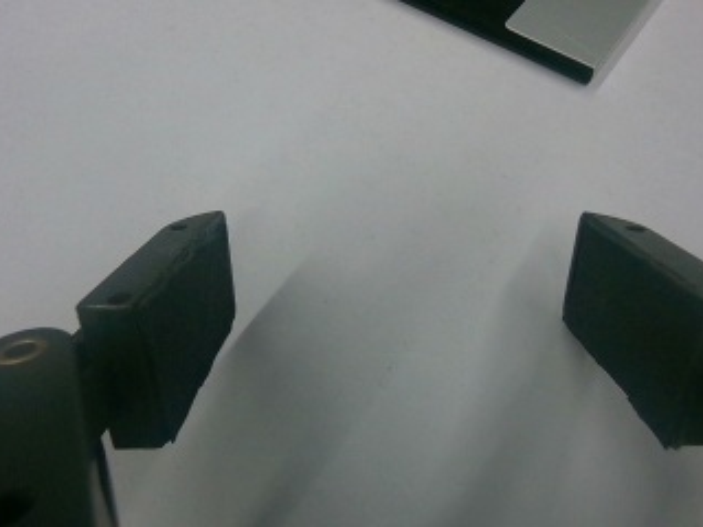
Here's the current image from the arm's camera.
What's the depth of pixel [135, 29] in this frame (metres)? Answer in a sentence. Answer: Relative to the camera, pixel [135, 29] sits at a depth of 0.155 m.
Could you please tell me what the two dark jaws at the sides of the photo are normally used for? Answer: They are used to grip and hold objects.
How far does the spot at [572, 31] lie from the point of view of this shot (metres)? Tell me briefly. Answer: The scene depth at the spot at [572, 31] is 0.138 m.
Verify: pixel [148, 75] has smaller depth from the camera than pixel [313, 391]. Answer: nope
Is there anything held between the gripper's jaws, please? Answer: No, nothing is held.
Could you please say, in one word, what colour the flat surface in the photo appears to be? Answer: White
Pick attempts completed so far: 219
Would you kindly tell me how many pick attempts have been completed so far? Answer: 219 pick attempts
